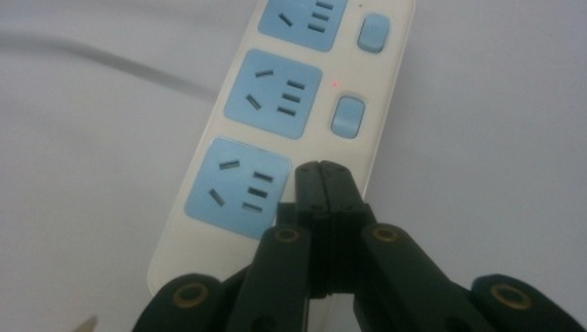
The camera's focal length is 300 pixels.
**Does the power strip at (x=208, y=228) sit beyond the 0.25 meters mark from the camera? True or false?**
false

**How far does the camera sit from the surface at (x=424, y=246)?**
0.146 meters

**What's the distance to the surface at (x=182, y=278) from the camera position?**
0.061 meters

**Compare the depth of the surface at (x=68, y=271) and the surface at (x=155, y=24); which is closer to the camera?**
the surface at (x=68, y=271)

